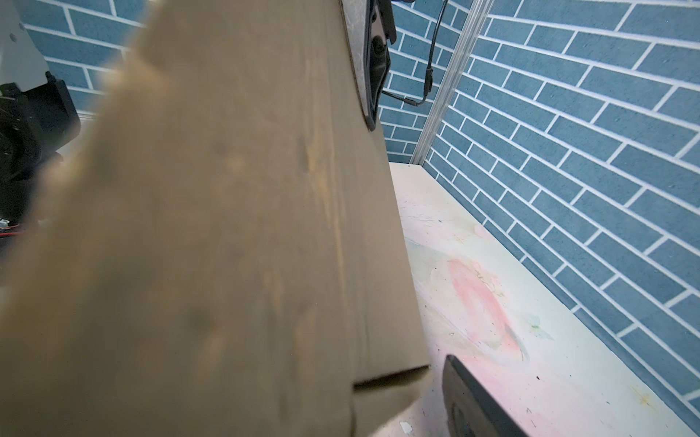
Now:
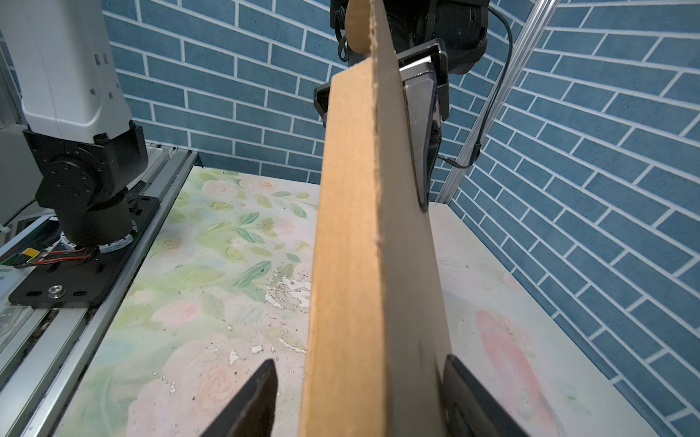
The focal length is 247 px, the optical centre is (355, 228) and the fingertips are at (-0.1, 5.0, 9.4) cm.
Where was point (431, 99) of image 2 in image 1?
[367, 1]
